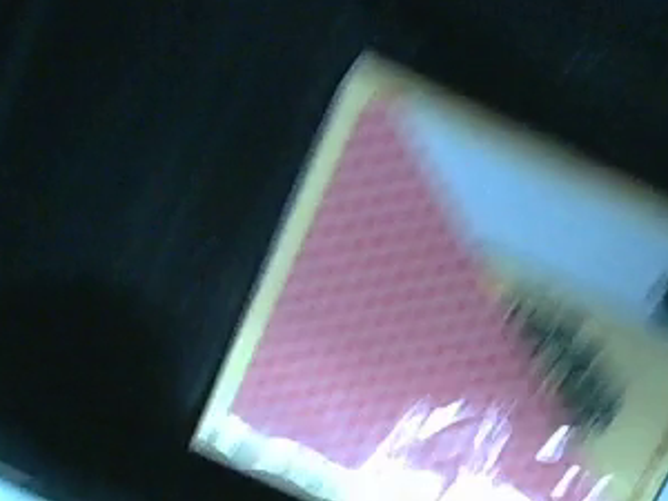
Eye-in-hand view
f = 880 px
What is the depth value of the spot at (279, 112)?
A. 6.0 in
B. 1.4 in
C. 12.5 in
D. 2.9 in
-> A.
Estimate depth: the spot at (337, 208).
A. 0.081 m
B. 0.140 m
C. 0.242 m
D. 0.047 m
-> B.
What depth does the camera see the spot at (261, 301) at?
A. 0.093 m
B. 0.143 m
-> B.
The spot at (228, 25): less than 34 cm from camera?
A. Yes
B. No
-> A.
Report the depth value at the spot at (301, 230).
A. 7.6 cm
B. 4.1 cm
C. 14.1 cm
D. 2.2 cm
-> C.
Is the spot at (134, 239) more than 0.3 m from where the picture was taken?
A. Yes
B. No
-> B.
